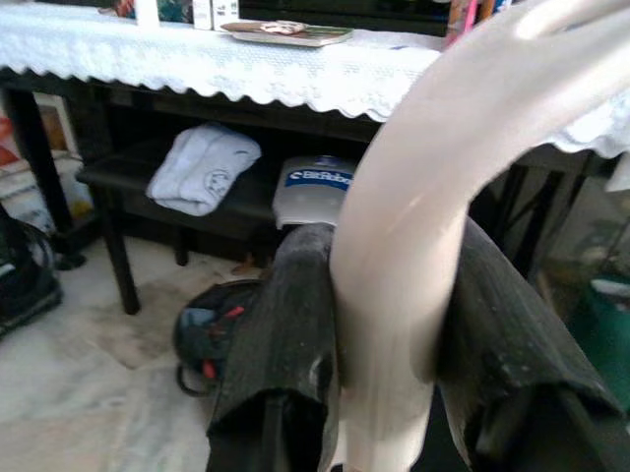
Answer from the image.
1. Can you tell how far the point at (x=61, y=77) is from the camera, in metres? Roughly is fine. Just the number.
0.87
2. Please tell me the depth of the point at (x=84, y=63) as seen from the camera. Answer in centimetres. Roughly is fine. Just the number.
84
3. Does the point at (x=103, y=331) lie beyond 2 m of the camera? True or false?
False
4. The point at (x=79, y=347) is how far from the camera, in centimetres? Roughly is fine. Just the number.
105
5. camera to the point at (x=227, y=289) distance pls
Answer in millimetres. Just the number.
873
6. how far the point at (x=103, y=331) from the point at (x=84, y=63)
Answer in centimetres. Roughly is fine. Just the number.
69
